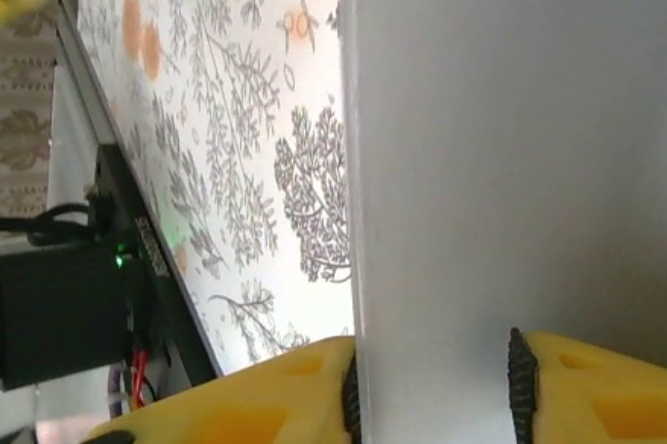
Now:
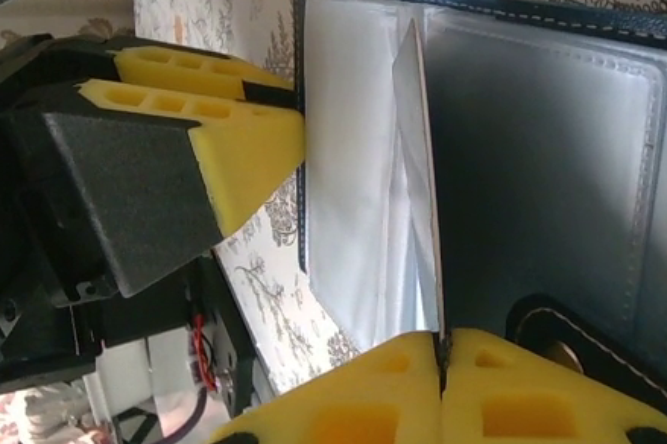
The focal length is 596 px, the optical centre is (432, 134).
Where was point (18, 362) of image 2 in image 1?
out of view
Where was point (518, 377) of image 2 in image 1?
on the gripper
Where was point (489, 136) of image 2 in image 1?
out of view
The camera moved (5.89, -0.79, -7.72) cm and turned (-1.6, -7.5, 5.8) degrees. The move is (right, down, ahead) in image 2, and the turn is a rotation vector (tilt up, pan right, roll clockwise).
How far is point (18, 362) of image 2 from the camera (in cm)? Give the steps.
Match in image 1: out of view, so can't triangulate
Estimated depth ≈ 31.9 cm
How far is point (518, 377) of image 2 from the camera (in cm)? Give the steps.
Match in image 1: it moves with the camera, so can't triangulate
Estimated depth ≈ 7.4 cm
